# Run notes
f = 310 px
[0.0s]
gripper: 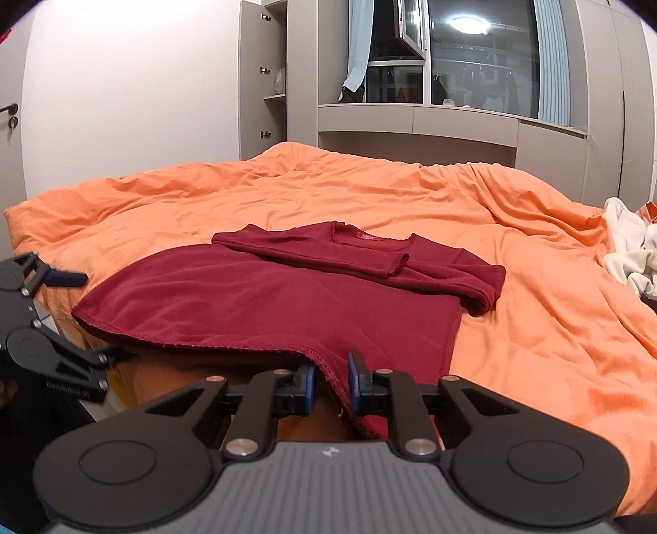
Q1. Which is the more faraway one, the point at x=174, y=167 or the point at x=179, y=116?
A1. Farther: the point at x=179, y=116

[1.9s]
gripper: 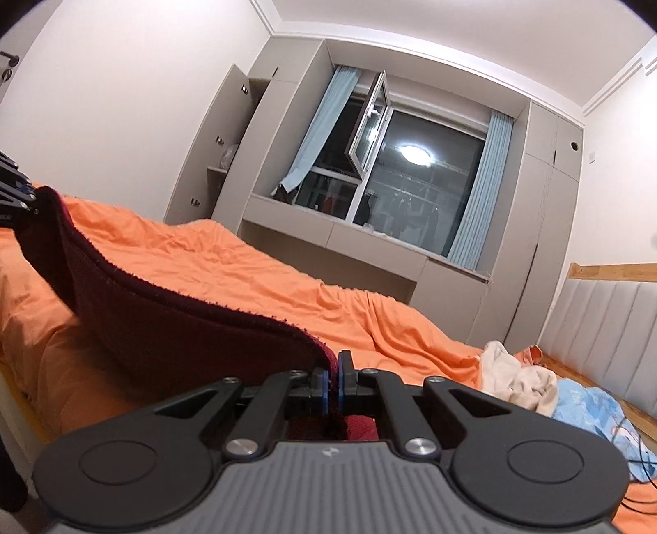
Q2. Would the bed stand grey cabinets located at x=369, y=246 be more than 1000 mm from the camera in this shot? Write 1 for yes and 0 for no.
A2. 1

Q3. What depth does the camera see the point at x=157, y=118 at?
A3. It's 1626 mm away.

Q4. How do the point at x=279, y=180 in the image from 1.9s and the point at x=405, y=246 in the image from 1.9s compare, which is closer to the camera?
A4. The point at x=405, y=246 in the image from 1.9s sits closer.

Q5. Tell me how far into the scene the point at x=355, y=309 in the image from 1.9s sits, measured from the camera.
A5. The camera is 1153 mm from the point at x=355, y=309 in the image from 1.9s.

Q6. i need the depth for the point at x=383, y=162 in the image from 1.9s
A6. Somewhere near 2898 mm.

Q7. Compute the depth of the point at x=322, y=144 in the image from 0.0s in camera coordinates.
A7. Estimated at 2104 mm.

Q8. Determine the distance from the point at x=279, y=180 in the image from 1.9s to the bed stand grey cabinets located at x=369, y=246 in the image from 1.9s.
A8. roughly 1080 mm

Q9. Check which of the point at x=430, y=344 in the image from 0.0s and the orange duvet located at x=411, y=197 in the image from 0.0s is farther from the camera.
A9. The orange duvet located at x=411, y=197 in the image from 0.0s is more distant.

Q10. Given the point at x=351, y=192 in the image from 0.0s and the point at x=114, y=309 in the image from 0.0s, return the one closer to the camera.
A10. The point at x=114, y=309 in the image from 0.0s, by the look of it.

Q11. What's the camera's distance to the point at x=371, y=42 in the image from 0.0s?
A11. Depth: 1970 mm.

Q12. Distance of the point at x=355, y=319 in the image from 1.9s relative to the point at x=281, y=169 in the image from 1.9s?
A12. It's about 1864 mm.

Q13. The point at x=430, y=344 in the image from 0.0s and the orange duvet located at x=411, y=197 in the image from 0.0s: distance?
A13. Just about 811 mm.

